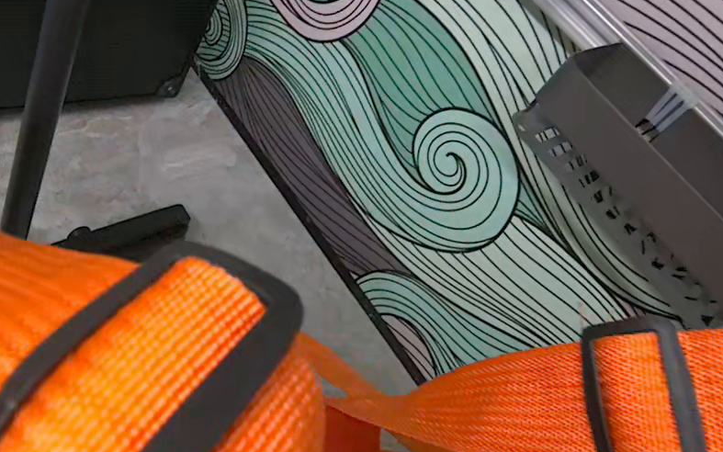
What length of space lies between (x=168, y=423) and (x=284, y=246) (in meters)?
0.68

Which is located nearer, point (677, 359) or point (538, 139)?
point (677, 359)

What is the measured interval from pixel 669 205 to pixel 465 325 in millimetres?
345

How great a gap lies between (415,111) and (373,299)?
0.23 meters

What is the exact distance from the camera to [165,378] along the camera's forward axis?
0.07 m

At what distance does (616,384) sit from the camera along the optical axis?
0.20 meters

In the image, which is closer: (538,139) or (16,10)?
(538,139)

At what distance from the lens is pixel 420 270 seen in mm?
753

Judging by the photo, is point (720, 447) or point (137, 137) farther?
point (137, 137)

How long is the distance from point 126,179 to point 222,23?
0.29 metres

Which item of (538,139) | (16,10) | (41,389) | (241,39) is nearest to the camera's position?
(41,389)

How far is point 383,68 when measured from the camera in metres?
0.72

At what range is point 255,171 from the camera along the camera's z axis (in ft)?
2.62

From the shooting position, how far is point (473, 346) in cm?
73.6

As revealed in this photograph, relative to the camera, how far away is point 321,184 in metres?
0.81

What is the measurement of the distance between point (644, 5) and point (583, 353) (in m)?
0.43

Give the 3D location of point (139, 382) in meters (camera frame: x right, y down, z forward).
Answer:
(-0.027, 0.018, 0.073)

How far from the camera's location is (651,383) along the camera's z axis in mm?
190

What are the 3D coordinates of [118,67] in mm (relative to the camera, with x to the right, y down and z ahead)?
(-280, -170, 669)

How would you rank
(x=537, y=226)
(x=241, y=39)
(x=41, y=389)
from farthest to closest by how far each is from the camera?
(x=241, y=39)
(x=537, y=226)
(x=41, y=389)

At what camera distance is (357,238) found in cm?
79.4

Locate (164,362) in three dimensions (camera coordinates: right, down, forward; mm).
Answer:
(-25, 16, 76)

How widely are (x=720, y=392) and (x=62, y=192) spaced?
59.9 centimetres
